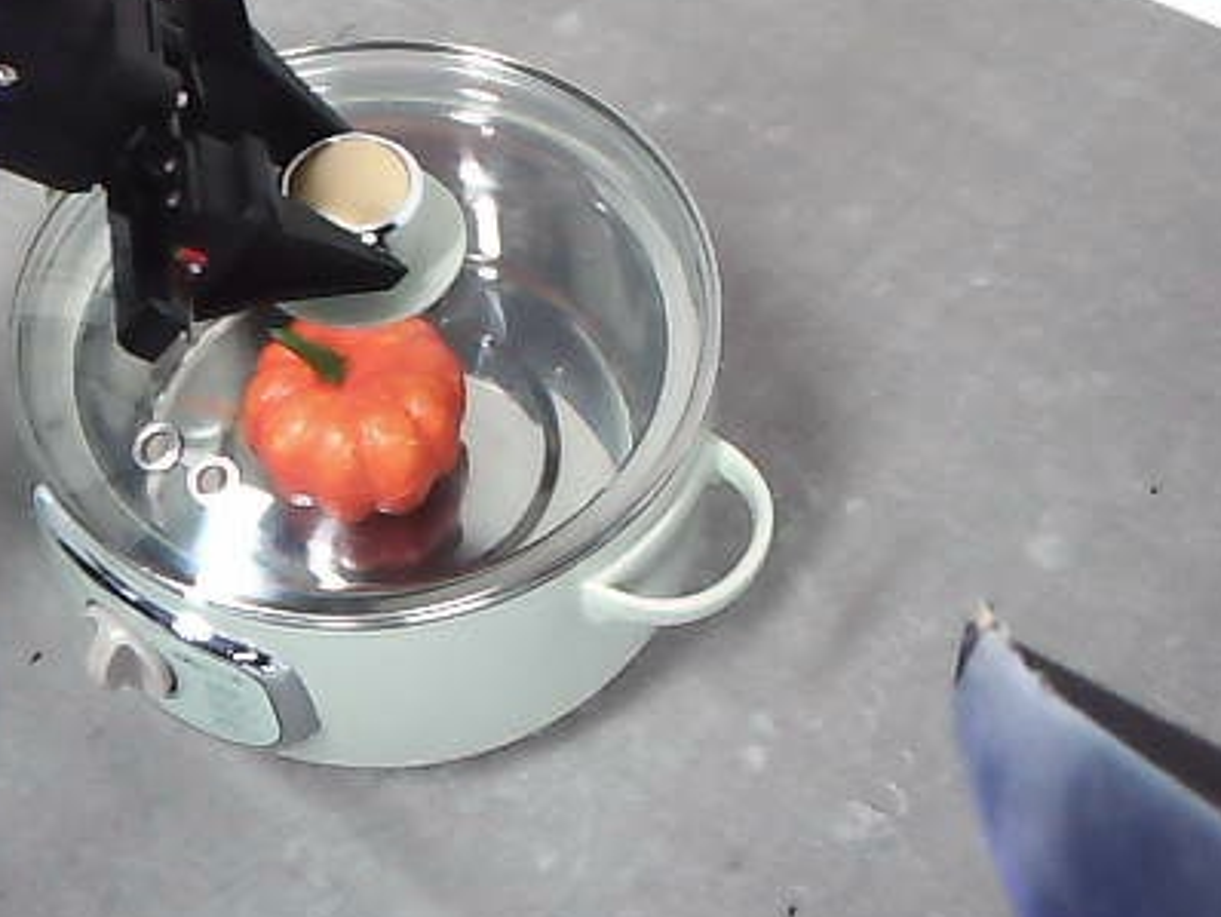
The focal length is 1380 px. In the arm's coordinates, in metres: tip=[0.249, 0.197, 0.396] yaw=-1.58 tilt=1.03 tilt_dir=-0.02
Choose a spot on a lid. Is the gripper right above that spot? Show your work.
Lid: at (578, 271)
Where the gripper would land: below the image
Error right in the image ≈ 0.045 m
Error up in the image ≈ 0.302 m
Image right, in the arm's axes = (cos(yaw), sin(yaw)) = (cos(-1.58), sin(-1.58)) = (-0.009, -1.000)
Image up, in the arm's axes = (-sin(yaw), cos(yaw)) = (1.000, -0.009)
Move = error right * image right + error up * image up = 0.045 * (-0.009, -1.000) + 0.302 * (1.000, -0.009) = (0.302, -0.048) m
Goal = tip + move = (0.249, 0.197) + (0.302, -0.048) = (0.551, 0.149) m
Length of the move = sqrt(0.302^2 + (-0.048)^2) = 0.306 m
Lined up (within 0.02 m)? 0.306 >= 0.02, so no
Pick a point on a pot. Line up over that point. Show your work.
Pot: at (455, 688)
Where the gripper would land: below the image
Error right in the image ≈ 0.001 m
Error up in the image ≈ 0.134 m
Image right, in the arm's axes = (cos(yaw), sin(yaw)) = (cos(-1.58), sin(-1.58)) = (-0.009, -1.000)
Image up, in the arm's axes = (-sin(yaw), cos(yaw)) = (1.000, -0.009)
Move = error right * image right + error up * image up = 0.001 * (-0.009, -1.000) + 0.134 * (1.000, -0.009) = (0.134, -0.002) m
Goal = tip + move = (0.249, 0.197) + (0.134, -0.002) = (0.383, 0.195) m
Length of the move = sqrt(0.134^2 + (-0.002)^2) = 0.134 m
Lined up to begin with (within 0.02 m)? 0.134 >= 0.02, so no
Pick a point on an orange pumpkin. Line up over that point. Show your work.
Orange pumpkin: at (357, 415)
Where the gripper would land: below the image
Error right in the image ≈ -0.035 m
Error up in the image ≈ 0.227 m
Image right, in the arm's axes = (cos(yaw), sin(yaw)) = (cos(-1.58), sin(-1.58)) = (-0.009, -1.000)
Image up, in the arm's axes = (-sin(yaw), cos(yaw)) = (1.000, -0.009)
Move = error right * image right + error up * image up = -0.035 * (-0.009, -1.000) + 0.227 * (1.000, -0.009) = (0.227, 0.033) m
Goal = tip + move = (0.249, 0.197) + (0.227, 0.033) = (0.476, 0.230) m
Length of the move = sqrt(0.227^2 + 0.033^2) = 0.229 m
Lined up to begin with (within 0.02 m)? 0.229 >= 0.02, so no
